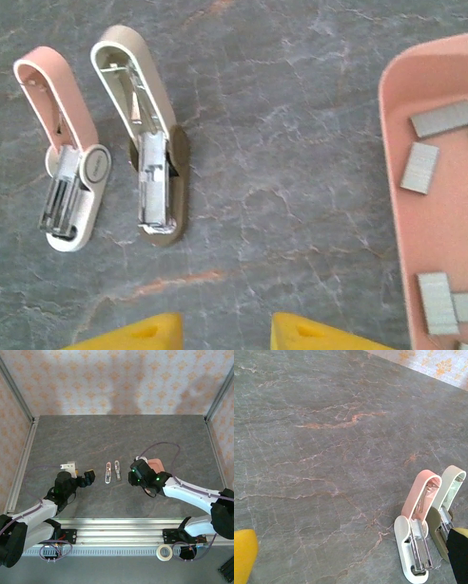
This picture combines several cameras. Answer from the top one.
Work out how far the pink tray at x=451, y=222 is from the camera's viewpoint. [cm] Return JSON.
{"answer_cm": 18}
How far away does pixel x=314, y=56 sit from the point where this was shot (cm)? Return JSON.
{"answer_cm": 21}
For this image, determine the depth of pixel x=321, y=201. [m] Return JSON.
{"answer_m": 0.19}
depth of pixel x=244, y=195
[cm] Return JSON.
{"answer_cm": 20}
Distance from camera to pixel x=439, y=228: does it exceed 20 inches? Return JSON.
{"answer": false}
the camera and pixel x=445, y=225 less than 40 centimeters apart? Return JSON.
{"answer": true}
